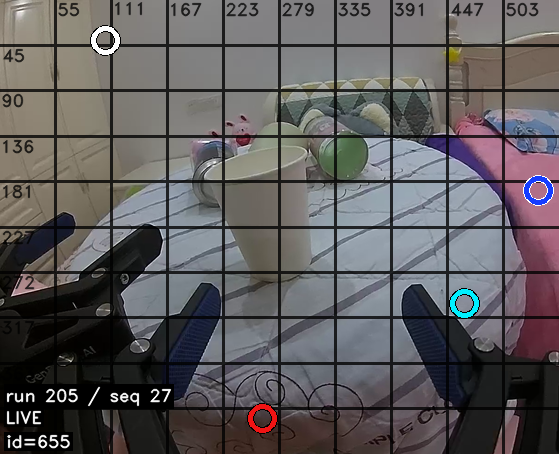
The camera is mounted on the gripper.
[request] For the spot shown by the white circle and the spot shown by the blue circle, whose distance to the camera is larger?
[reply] spot shown by the white circle
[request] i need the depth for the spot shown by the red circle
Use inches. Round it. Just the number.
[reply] 5
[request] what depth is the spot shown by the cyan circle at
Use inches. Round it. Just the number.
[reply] 6
